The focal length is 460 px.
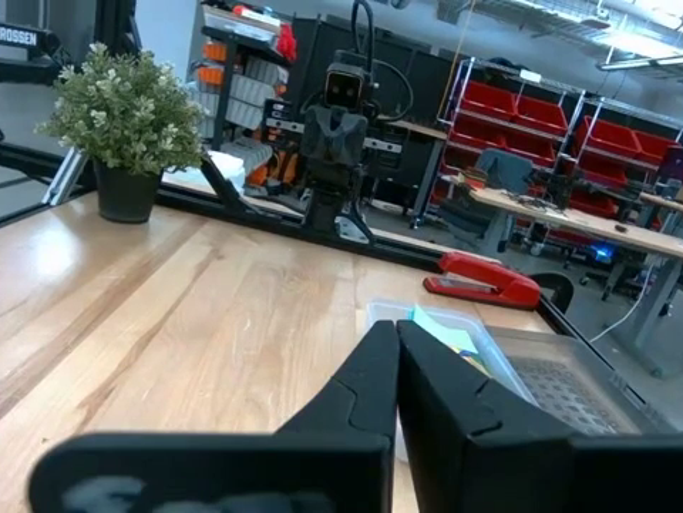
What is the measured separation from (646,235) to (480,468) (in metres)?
3.147

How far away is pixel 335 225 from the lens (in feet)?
2.481

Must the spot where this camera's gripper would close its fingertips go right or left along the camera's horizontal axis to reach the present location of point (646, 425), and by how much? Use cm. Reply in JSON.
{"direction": "right", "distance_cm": 29.3}

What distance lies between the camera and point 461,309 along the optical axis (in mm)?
647

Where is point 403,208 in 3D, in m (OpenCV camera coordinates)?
(0.517, -0.397, 3.844)

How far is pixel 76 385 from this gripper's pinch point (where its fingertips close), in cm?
30.5

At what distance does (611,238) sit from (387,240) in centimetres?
208.7

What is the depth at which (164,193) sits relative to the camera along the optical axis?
2.399 feet

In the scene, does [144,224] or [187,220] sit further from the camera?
[187,220]

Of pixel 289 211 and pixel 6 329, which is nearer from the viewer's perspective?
pixel 6 329

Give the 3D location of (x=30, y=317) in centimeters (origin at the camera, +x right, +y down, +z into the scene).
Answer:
(-26.0, 5.1, 38.6)

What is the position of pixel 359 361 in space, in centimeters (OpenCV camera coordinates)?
(0.3, 1.9, 8.3)

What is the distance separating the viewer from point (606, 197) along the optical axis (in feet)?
11.989

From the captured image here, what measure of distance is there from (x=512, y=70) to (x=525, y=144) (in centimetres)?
62.3

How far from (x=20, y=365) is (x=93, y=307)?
3.84 inches

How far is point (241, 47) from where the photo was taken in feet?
8.452

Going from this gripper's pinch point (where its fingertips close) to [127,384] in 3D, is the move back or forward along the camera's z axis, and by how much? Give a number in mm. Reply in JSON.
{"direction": "forward", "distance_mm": 233}

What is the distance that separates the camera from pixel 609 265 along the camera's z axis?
3.975 m

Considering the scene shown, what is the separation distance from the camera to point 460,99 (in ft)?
12.534

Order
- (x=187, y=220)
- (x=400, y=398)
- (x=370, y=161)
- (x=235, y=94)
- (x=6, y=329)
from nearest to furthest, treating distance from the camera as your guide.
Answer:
(x=400, y=398), (x=6, y=329), (x=370, y=161), (x=187, y=220), (x=235, y=94)

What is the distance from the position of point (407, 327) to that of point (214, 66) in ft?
9.002

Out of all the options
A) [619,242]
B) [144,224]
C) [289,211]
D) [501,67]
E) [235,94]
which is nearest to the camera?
[144,224]

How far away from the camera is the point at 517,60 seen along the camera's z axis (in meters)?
4.418

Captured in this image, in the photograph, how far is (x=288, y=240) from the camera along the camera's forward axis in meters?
0.733

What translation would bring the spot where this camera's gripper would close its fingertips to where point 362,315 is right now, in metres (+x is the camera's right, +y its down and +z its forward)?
(0.013, 0.051, 0.440)

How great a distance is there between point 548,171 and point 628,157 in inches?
36.36

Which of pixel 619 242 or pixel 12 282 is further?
pixel 619 242
